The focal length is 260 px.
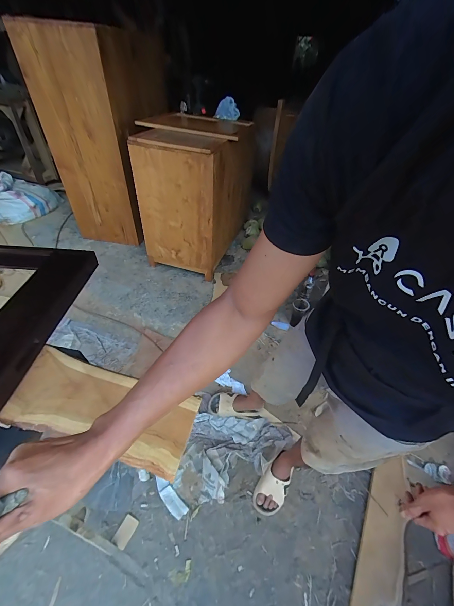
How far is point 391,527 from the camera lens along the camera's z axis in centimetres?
98.2

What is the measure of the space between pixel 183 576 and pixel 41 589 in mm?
448

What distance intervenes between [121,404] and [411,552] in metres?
1.279

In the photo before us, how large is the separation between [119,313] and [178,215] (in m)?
0.710

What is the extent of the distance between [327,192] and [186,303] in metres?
1.449

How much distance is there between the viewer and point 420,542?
0.961 metres

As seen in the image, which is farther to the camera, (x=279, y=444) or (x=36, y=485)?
(x=279, y=444)

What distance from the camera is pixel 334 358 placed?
495 millimetres

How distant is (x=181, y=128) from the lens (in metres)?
1.523

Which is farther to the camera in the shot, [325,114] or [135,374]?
[135,374]

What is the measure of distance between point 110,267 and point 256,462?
152.6cm

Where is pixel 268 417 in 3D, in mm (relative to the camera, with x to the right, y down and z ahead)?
(200, 557, 1260)

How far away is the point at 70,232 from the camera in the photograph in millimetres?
2142

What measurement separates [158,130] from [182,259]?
760 mm

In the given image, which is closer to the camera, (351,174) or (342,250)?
(351,174)

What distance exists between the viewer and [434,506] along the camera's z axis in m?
0.502

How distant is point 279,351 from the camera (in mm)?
754

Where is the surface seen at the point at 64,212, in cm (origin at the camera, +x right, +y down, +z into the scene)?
(-151.9, -84.6, 242.5)

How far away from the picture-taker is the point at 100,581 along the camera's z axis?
857 mm

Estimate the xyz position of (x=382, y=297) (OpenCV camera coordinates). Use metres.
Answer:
(0.174, -0.006, 0.290)

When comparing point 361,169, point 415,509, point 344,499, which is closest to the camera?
point 361,169

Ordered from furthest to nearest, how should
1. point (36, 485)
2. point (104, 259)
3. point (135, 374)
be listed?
1. point (104, 259)
2. point (135, 374)
3. point (36, 485)

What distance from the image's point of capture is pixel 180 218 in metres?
1.529
